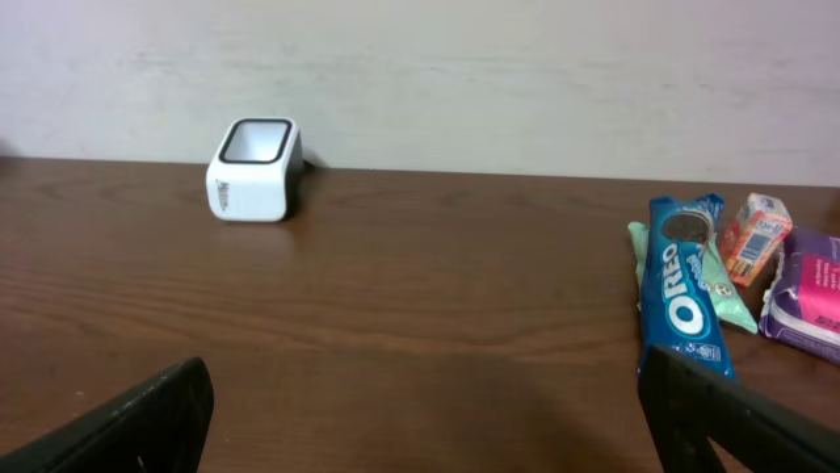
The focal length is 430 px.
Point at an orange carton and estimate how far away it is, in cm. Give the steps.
Location: (751, 237)
Edge pixels: (730, 224), (773, 251)
Span in the image = √((773 - 730)² + (251 - 224)²) = 51 px
Real span ≈ 4.4 cm
Distance from the camera = focal length × real span / span in the image = 430 × 4.4 / 51 = 37.1 cm
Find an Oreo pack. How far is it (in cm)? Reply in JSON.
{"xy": [676, 296], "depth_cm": 31.8}
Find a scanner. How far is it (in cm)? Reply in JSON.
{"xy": [252, 172], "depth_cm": 46.0}
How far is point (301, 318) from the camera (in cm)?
35.2
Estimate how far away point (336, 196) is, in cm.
54.9
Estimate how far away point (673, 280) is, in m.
0.328
